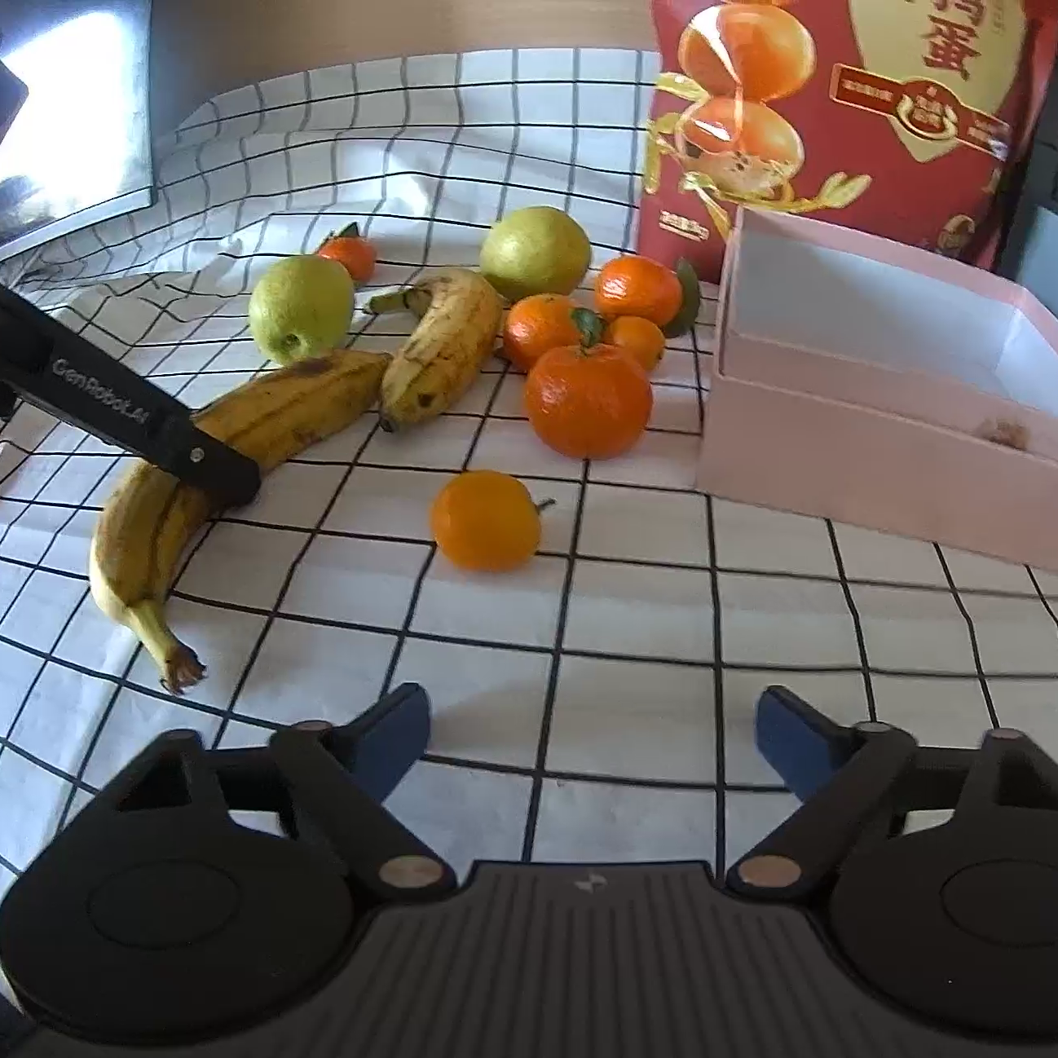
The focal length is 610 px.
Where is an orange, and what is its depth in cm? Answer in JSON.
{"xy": [486, 524], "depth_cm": 17.8}
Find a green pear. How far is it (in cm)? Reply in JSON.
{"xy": [300, 306], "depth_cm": 25.5}
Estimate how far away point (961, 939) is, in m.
0.040
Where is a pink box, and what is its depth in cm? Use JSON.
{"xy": [893, 388], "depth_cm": 17.7}
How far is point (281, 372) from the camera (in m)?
0.224
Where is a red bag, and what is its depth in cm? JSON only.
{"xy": [870, 116], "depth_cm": 26.3}
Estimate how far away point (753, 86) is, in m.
0.279
